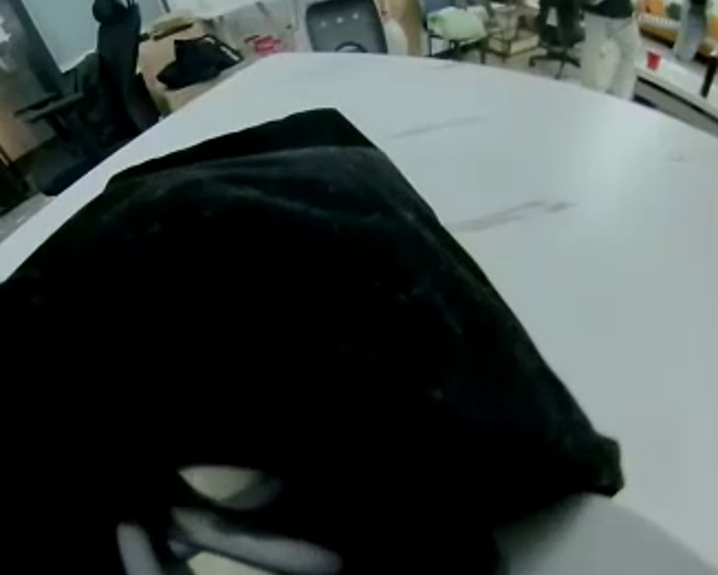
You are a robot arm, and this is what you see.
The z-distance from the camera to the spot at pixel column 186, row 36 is 56.0 inches.
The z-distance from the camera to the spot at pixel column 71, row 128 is 34.1 inches.
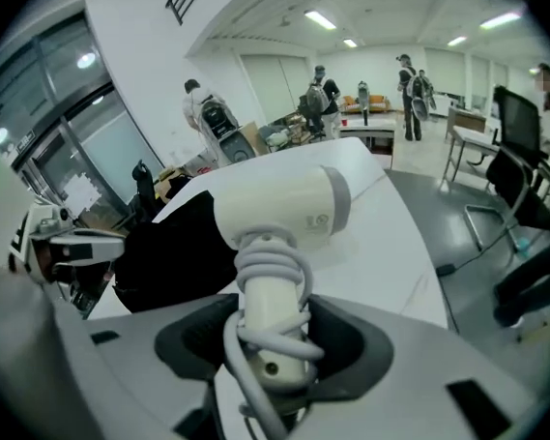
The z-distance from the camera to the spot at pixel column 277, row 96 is 129.3 inches.
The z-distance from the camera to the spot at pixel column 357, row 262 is 5.8 inches.
